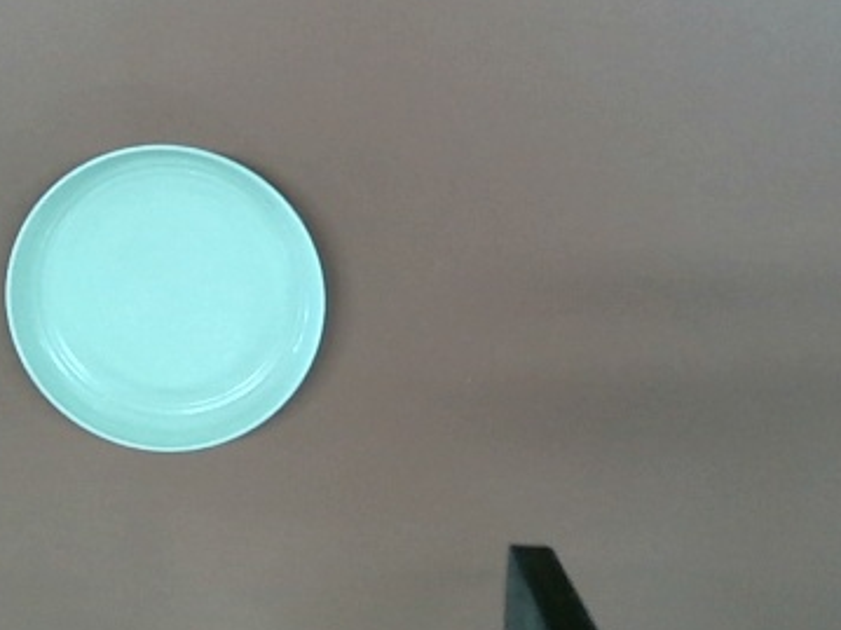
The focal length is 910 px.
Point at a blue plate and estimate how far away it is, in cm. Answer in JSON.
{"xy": [165, 277], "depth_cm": 58.4}
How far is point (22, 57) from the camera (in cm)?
56.2
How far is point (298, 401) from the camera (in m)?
0.605
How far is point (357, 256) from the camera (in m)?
0.585
